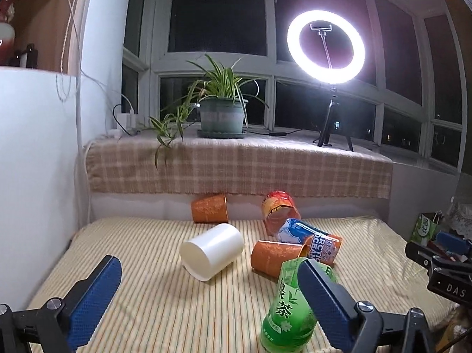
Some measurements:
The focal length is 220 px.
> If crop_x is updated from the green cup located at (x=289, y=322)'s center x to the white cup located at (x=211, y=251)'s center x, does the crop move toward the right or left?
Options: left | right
left
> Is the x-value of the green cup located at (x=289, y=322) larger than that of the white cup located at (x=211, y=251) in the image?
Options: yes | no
yes
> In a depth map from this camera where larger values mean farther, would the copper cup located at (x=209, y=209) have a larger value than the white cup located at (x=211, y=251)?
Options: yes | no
yes
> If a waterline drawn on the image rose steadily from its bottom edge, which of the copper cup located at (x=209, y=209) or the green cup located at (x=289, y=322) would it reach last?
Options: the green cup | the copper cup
the copper cup
